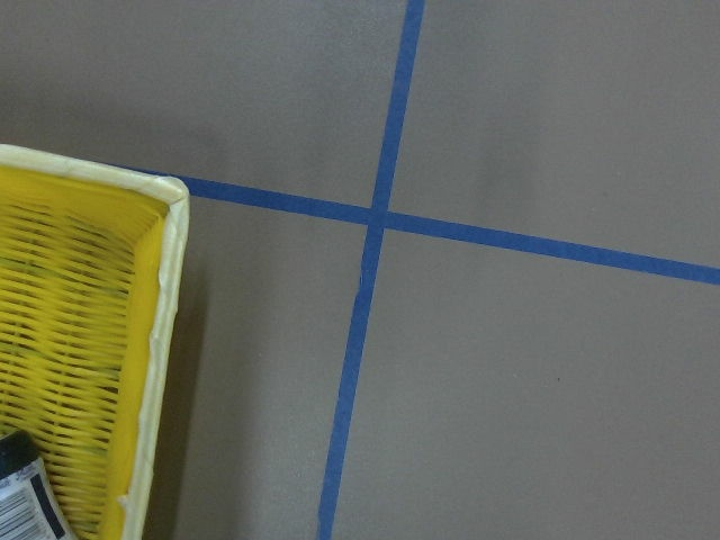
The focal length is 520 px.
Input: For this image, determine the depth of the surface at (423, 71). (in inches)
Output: 11.9
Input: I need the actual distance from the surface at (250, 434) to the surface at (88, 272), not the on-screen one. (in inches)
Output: 5.0
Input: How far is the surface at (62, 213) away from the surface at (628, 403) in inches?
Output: 13.6
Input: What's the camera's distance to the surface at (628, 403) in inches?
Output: 12.6
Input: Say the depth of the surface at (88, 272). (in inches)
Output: 11.1
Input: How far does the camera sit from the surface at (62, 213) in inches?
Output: 10.9
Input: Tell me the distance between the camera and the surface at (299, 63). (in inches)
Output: 11.7
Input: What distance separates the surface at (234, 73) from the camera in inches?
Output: 11.7
